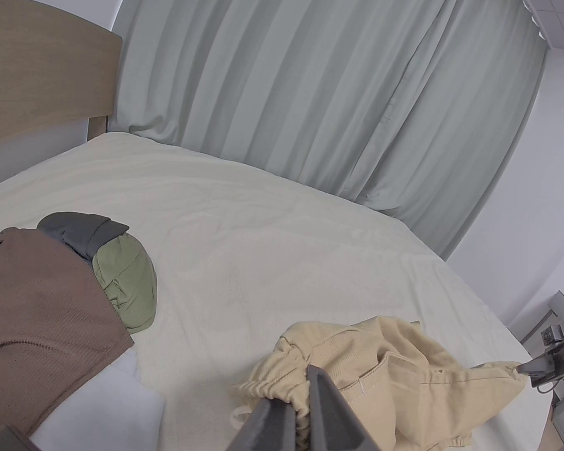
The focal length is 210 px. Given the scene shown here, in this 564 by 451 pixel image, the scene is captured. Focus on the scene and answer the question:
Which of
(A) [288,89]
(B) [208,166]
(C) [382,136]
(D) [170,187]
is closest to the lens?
(D) [170,187]

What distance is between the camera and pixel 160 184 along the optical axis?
56.9 cm

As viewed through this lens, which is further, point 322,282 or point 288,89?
point 288,89

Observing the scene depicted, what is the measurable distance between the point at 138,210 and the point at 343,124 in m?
1.13

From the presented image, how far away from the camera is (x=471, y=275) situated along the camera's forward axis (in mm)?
1457

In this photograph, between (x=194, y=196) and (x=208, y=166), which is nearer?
(x=194, y=196)

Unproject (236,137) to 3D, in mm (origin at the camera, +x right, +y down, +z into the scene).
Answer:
(-239, -469, 1102)

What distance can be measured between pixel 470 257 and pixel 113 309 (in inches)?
91.78

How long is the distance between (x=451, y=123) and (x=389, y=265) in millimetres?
1275

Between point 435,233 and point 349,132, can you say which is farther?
point 435,233

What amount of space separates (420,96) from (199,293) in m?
1.56

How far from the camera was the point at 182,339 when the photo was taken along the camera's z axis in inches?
8.92

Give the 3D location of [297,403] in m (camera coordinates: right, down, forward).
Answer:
(0.004, 0.059, 0.057)

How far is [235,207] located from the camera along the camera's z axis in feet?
2.00

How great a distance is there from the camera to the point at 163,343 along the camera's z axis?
212 millimetres

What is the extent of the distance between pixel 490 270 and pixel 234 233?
2095 millimetres

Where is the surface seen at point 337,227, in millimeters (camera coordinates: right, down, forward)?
(208, 4, 786)

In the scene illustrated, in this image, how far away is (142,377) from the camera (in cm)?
16.7

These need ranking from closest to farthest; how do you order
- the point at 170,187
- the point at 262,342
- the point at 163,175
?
the point at 262,342, the point at 170,187, the point at 163,175

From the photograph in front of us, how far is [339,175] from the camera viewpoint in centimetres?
132.7

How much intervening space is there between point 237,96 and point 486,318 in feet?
4.98

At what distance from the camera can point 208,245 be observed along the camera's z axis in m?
0.41

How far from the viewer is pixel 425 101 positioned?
109.0 centimetres
